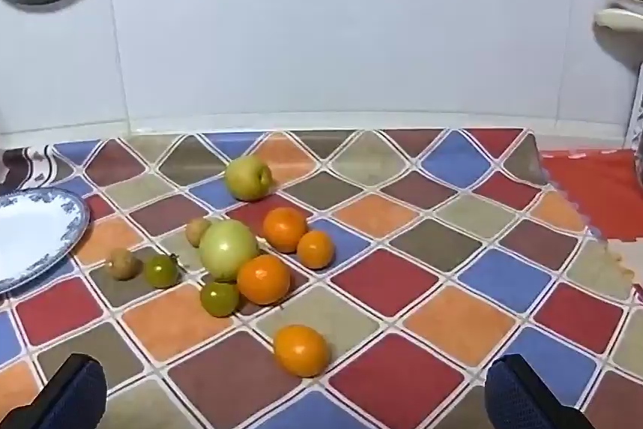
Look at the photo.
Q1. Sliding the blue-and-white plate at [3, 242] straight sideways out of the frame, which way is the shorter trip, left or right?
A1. left

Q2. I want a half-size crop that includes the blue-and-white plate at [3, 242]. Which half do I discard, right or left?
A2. right

